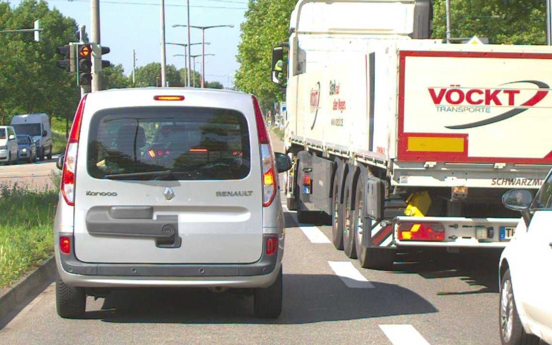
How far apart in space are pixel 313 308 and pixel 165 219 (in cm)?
214

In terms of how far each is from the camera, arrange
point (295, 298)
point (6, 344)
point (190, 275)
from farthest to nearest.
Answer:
1. point (295, 298)
2. point (190, 275)
3. point (6, 344)

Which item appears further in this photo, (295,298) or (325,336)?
(295,298)

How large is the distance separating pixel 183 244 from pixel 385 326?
165cm

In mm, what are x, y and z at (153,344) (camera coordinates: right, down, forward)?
(-841, 1182, 11510)

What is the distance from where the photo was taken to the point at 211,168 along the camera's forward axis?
12307 millimetres

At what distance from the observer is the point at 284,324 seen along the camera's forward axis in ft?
41.6

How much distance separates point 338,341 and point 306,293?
3291mm

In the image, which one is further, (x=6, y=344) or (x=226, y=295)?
(x=226, y=295)

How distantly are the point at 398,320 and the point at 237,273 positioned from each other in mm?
1492

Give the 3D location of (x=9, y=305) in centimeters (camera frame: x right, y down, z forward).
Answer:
(-202, 100, 1260)

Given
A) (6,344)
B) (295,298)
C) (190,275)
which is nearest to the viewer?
(6,344)

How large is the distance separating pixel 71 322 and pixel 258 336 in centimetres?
164

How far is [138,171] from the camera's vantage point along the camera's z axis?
1232 centimetres

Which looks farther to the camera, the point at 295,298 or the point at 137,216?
the point at 295,298

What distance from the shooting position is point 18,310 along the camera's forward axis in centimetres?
1299

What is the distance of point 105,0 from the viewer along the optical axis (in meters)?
35.8

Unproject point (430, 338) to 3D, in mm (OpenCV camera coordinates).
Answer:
(1096, 1169, 11906)

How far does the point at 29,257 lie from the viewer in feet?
49.9

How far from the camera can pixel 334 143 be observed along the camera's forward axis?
22.0 m

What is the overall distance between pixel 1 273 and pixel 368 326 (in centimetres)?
340

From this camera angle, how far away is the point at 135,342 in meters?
11.4

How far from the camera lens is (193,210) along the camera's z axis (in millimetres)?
12289
